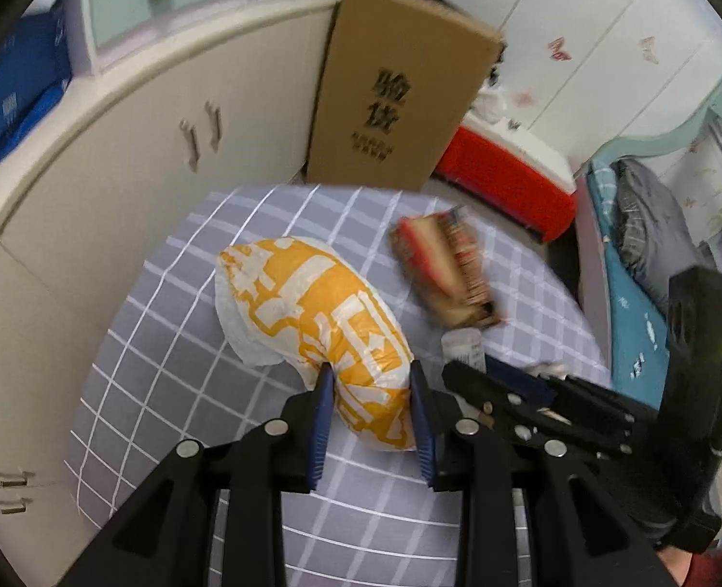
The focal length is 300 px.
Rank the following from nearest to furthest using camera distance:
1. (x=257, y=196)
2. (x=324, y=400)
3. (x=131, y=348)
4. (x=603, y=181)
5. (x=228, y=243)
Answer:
(x=324, y=400)
(x=131, y=348)
(x=228, y=243)
(x=257, y=196)
(x=603, y=181)

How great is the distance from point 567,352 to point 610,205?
1289mm

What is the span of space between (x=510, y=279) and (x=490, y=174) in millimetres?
1109

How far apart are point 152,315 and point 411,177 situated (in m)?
0.959

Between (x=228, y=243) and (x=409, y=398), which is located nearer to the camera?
(x=409, y=398)

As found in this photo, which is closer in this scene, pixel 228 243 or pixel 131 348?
pixel 131 348

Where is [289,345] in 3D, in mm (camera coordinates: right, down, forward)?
(-30, 22, 122)

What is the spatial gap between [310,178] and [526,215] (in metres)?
1.035

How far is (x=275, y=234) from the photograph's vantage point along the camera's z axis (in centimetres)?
25.0

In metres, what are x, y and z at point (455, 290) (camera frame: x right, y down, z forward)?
(0.074, -0.002, 0.226)

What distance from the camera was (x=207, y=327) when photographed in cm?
20.5

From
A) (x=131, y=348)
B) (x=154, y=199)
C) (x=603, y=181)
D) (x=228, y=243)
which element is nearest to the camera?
(x=131, y=348)

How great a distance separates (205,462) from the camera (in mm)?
63

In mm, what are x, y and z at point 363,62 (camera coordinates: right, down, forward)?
(2, -653, 655)

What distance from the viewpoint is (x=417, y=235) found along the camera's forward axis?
24.5 centimetres

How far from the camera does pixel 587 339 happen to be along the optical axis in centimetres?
29.2

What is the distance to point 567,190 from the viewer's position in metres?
1.084

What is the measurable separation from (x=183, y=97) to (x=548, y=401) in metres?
0.594

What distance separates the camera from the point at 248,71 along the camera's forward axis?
0.450 meters

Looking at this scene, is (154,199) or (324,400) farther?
(154,199)

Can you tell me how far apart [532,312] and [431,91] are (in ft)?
2.314

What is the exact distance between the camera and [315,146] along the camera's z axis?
0.995 meters

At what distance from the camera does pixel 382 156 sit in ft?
3.088
